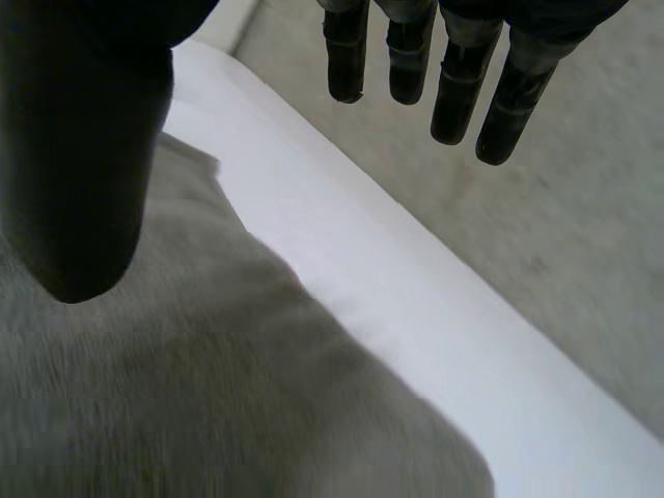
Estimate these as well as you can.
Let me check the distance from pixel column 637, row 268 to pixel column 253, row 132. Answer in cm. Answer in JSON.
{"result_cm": 56.5}
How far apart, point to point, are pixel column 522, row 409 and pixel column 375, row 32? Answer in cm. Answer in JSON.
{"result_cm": 65.1}
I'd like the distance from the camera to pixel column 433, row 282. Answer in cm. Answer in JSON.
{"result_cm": 53.7}
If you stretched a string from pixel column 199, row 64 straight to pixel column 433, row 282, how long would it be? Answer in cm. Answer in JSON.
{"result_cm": 56.4}
